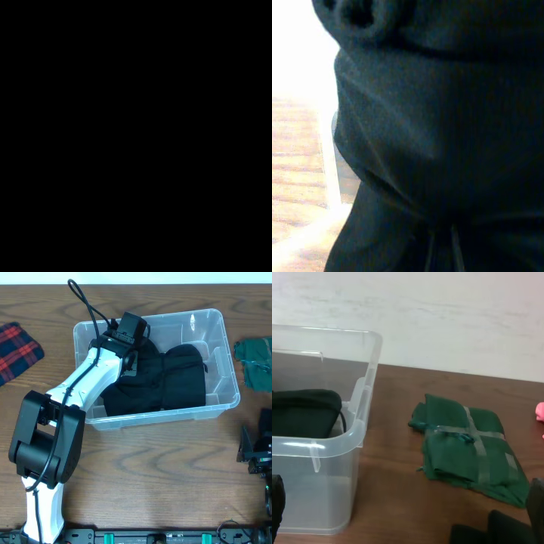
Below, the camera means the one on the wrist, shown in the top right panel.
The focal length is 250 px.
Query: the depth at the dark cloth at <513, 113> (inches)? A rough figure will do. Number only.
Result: 5
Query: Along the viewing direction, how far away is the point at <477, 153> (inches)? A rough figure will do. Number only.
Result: 5
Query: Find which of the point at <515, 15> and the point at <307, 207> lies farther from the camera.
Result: point at <307, 207>
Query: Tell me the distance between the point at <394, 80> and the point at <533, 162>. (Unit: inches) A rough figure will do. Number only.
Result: 3
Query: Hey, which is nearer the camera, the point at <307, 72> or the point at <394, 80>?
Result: point at <394, 80>
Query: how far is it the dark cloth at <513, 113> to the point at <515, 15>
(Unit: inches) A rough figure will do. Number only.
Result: 2
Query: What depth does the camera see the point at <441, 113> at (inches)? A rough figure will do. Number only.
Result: 5
